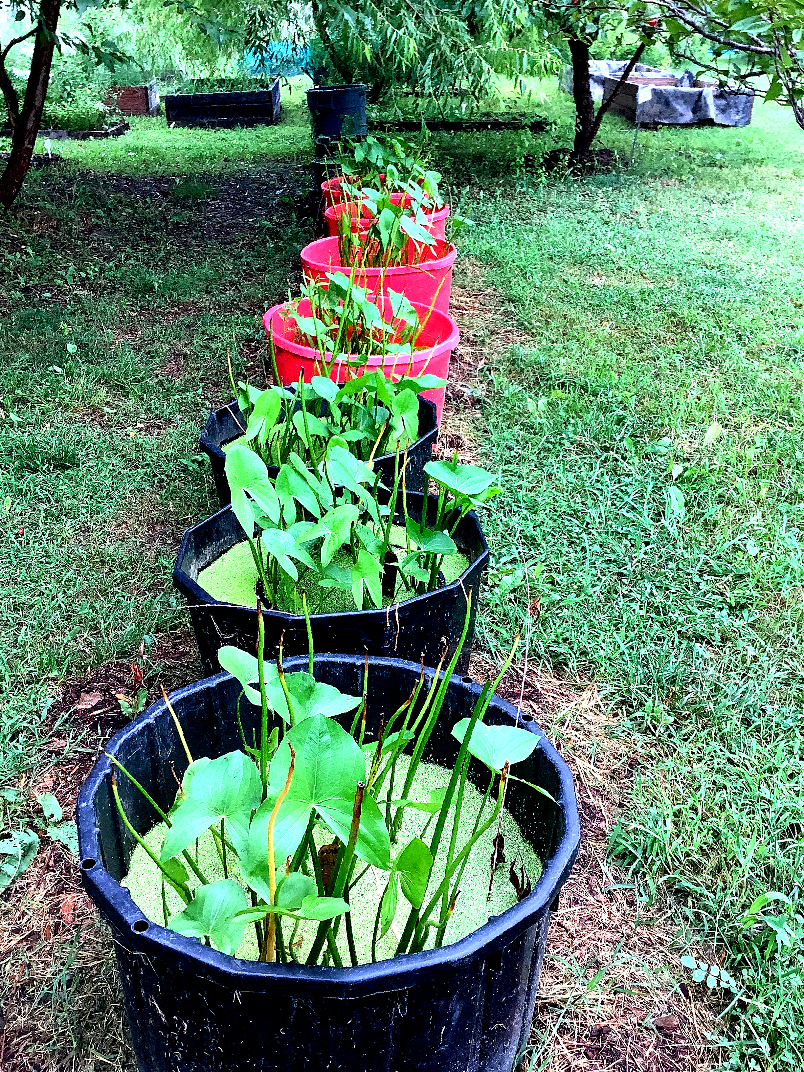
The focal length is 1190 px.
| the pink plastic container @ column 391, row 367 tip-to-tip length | 0.4 meters |
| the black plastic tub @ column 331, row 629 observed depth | 1.9 meters |
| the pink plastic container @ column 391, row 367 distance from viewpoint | 2.7 meters |
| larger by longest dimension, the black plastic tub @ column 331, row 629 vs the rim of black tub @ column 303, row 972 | the rim of black tub |
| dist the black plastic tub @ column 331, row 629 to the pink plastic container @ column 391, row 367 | 0.9 meters |
